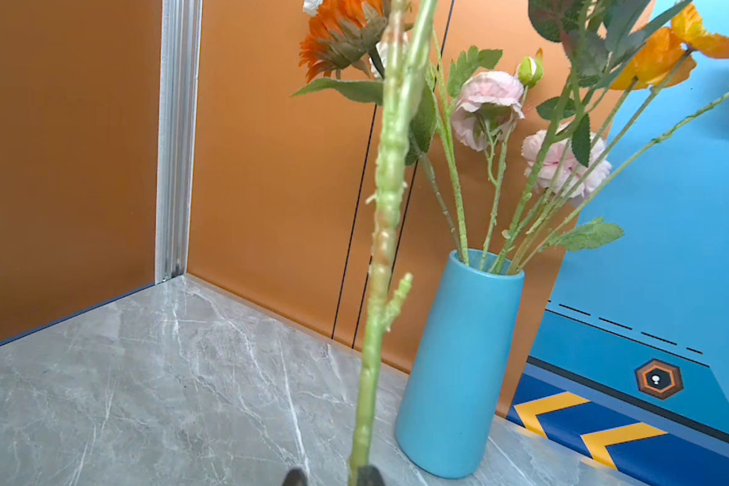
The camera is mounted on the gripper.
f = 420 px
Operator: How long is the vase @ (455, 383) at its longest point?
Robot: 8.6 in
Operator: What is the depth value of the vase @ (455, 383)?
Robot: 16.1 in
Operator: How wide does the vase @ (455, 383) measure?
Robot: 3.3 in
Operator: What's the spatial distance between the vase @ (455, 383) and the bright green stem @ (397, 114)?
Robot: 14.1 in
